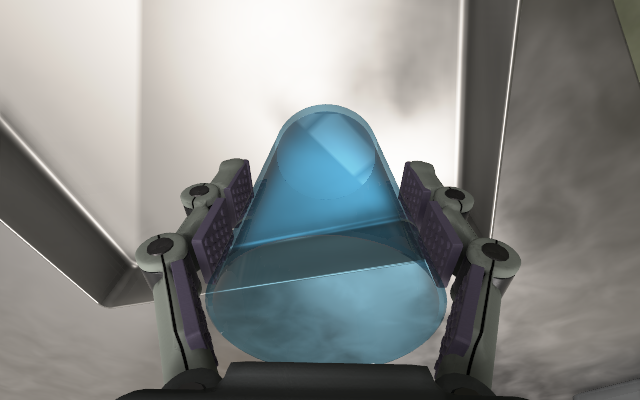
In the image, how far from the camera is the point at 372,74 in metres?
0.18

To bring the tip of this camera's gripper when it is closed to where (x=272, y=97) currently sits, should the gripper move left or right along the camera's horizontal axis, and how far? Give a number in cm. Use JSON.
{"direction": "left", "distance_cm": 3.4}

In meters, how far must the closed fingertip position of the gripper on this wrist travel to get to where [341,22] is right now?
0.10

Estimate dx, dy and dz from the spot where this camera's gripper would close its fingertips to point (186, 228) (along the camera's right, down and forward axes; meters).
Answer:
(-0.050, 0.014, -0.039)

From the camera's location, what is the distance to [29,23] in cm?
16.6

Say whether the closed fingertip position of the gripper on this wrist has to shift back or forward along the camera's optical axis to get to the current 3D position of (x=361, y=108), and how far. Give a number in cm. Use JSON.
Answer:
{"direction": "forward", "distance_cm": 5.1}

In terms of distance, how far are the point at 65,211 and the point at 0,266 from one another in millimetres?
150

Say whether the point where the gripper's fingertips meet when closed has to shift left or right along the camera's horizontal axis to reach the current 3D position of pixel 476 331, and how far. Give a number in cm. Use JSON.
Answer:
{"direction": "right", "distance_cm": 3.5}

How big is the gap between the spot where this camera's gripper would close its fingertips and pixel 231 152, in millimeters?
104

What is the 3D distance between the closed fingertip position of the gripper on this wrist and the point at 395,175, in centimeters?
9.9

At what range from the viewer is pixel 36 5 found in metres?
0.16

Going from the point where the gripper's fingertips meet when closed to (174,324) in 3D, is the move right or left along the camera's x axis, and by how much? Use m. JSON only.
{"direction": "left", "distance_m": 0.038}

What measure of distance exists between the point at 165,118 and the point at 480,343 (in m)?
0.21

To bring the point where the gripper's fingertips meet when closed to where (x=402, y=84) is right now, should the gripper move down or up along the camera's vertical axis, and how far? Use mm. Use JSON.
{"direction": "up", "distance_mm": 69}

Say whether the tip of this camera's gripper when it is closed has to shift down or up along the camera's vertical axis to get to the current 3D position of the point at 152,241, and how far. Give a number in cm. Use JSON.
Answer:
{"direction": "down", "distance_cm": 1.8}

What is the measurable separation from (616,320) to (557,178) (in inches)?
9.74

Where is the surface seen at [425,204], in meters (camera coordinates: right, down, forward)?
(0.045, 0.002, 0.124)

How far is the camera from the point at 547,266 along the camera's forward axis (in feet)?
0.92

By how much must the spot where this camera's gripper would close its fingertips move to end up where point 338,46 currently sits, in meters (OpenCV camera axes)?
(0.008, -0.086, 0.030)

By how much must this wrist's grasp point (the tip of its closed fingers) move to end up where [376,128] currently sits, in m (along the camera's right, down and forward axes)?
(0.036, -0.045, 0.059)
